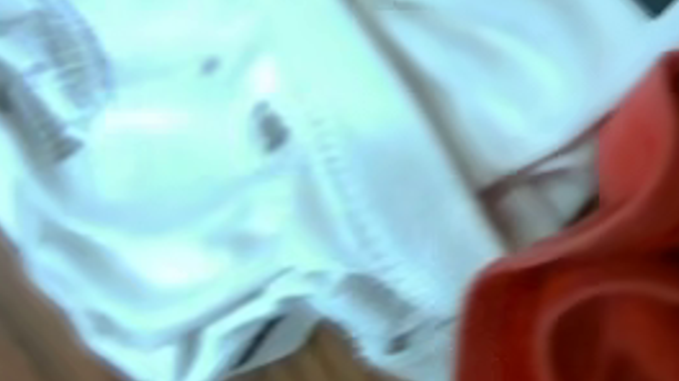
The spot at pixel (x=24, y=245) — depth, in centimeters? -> About 16.6 cm.
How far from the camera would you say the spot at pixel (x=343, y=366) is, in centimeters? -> About 15.8 cm.
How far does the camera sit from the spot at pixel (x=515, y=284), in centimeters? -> About 9.7 cm.
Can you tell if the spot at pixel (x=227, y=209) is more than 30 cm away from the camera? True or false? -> False.
